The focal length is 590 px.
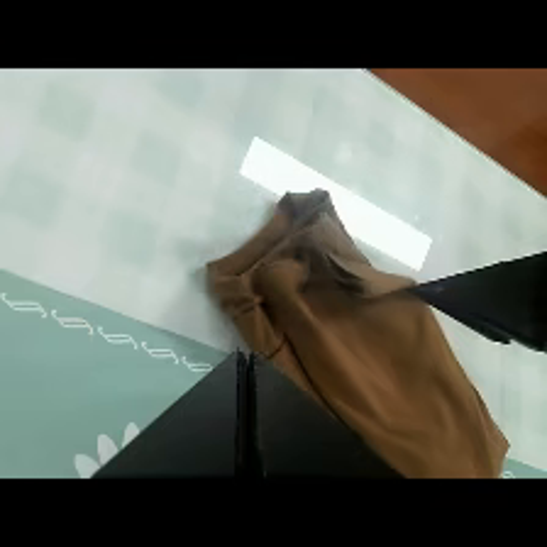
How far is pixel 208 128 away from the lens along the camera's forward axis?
0.521m

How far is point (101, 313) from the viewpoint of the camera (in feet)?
1.390

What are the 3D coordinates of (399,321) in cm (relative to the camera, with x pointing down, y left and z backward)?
(3.5, -13.3, -54.3)

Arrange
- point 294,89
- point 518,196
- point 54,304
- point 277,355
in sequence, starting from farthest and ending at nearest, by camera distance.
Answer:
point 518,196
point 294,89
point 277,355
point 54,304

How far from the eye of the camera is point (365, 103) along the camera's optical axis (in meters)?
0.648

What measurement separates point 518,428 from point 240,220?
1.315ft

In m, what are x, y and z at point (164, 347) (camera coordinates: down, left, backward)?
(0.049, 0.068, -0.444)

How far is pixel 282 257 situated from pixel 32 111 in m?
0.227

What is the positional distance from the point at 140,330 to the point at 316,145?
274 mm

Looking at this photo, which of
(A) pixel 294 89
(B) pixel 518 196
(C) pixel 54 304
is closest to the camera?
(C) pixel 54 304

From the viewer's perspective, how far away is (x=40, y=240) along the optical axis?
1.354 ft

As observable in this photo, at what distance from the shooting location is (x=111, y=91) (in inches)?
18.75

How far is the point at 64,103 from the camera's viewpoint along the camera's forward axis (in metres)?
0.450

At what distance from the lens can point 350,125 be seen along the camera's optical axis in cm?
62.5

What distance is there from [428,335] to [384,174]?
188mm

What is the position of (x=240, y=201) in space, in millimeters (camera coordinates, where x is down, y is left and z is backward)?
(-72, 13, -519)

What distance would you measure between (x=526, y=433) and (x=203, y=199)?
0.452 meters

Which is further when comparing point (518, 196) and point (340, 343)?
point (518, 196)

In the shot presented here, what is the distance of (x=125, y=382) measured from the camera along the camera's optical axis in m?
0.421

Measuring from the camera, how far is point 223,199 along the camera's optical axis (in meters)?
0.509

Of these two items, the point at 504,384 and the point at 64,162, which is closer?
the point at 64,162

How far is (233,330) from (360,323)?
122mm
